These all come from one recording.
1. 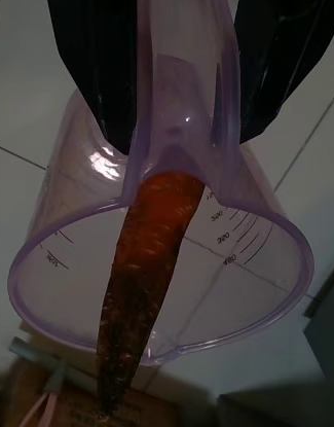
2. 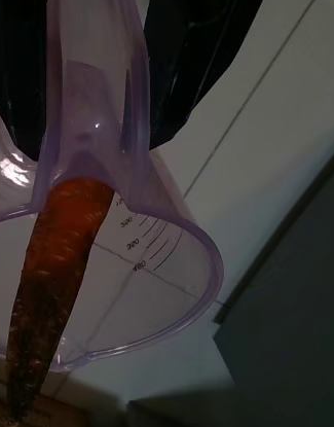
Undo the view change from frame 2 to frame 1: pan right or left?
right
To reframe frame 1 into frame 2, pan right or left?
right
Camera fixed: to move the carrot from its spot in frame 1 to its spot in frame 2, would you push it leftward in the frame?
yes
